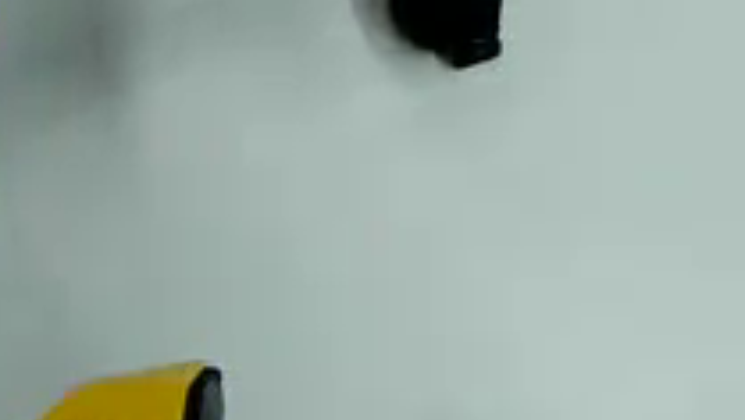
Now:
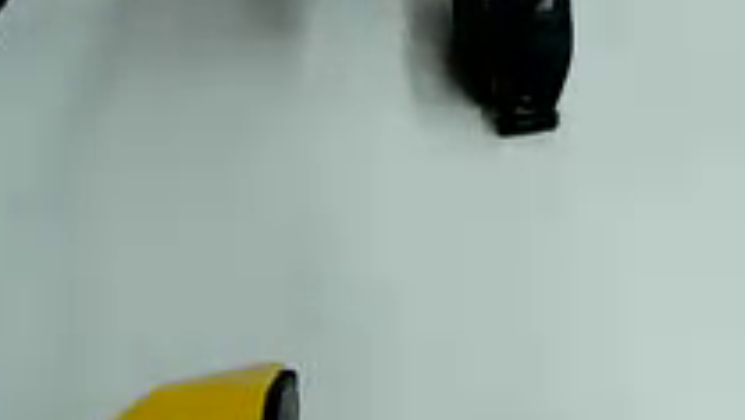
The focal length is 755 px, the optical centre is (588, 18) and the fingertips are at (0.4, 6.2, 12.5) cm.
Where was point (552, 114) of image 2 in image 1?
[497, 43]
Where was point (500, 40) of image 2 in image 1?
out of view
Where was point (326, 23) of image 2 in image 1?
[280, 15]
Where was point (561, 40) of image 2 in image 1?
out of view
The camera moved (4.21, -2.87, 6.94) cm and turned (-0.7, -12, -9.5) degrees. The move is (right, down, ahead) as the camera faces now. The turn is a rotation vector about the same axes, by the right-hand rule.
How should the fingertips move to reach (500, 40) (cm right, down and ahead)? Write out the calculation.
Match in image 1: out of view, so can't triangulate
Estimated depth ~ 27.5 cm
Right of the camera = (x - centre x) * depth / focal length = (500 - 588) * 27.5 / 755 = -3.2 cm
Down from the camera = (y - centre y) * depth / focal length = (40 - 18) * 27.5 / 755 = 0.8 cm
Offset = (right, down, depth) - fingertips = (-3.2, 0.8, 27.5) - (0.4, 6.2, 12.5) = (-3.6, -5.4, 15.0) cm
If I closed now, would that point be between the fingertips? no
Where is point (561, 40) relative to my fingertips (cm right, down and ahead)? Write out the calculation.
Match in image 1: out of view, so can't triangulate
Estimated depth ~ 28.1 cm
Right of the camera = (x - centre x) * depth / focal length = (561 - 588) * 28.1 / 755 = -1.0 cm
Down from the camera = (y - centre y) * depth / focal length = (40 - 18) * 28.1 / 755 = 0.8 cm
Offset = (right, down, depth) - fingertips = (-1.0, 0.8, 28.1) - (0.4, 6.2, 12.5) = (-1.4, -5.4, 15.6) cm
If I closed now, would that point be between the fingertips? no
